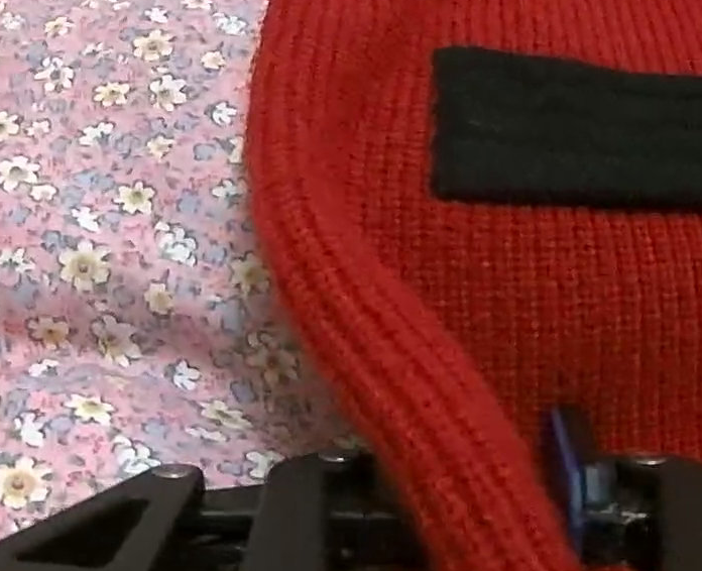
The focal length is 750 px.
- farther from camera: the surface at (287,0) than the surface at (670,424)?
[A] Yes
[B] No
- [A] Yes
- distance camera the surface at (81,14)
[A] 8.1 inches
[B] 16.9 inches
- [A] 8.1 inches
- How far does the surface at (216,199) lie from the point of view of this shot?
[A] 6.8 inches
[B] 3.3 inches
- [A] 6.8 inches
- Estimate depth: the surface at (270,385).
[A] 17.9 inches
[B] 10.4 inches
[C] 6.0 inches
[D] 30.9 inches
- [C] 6.0 inches
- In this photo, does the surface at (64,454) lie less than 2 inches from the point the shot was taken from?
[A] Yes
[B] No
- [B] No
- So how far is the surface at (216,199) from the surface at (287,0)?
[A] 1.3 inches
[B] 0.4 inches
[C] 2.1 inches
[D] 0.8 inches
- [C] 2.1 inches
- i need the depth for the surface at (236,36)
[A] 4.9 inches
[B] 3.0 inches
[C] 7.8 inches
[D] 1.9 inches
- [C] 7.8 inches
